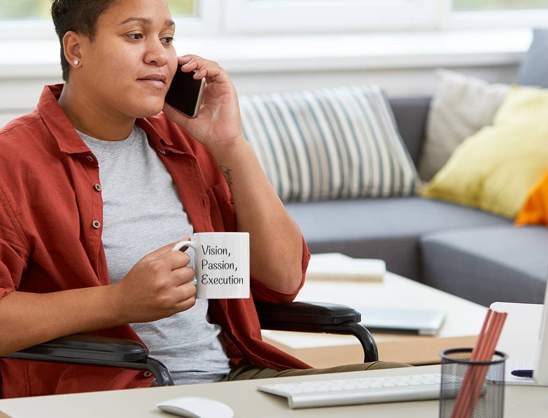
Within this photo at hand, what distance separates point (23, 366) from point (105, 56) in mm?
551

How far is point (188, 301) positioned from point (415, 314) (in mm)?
1457

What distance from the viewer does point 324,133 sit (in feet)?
21.6

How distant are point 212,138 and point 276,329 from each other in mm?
356

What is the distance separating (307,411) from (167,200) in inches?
41.9

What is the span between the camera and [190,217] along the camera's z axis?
3072 mm

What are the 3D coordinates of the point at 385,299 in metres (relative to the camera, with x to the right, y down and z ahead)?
(0.27, 0.22, 4.34)

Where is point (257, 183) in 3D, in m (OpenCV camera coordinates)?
(-0.03, -0.04, 3.13)

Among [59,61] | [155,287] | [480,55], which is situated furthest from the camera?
[480,55]

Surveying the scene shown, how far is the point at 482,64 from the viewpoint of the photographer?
747 cm

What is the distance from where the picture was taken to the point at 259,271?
3115mm

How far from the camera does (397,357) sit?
3774mm

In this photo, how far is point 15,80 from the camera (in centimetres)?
624

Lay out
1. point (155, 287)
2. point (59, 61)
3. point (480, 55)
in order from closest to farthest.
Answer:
point (155, 287)
point (59, 61)
point (480, 55)

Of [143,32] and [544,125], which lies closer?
[143,32]

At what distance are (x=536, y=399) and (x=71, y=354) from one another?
0.71m

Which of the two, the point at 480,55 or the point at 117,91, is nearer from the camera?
the point at 117,91

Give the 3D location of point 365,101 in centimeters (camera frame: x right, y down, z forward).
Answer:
(34, -40, 681)

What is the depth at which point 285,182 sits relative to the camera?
6455mm

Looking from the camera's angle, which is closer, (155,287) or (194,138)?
(155,287)

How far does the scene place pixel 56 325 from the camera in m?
2.59

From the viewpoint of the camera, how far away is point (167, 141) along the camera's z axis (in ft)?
10.4

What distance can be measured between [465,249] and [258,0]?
7.27 feet
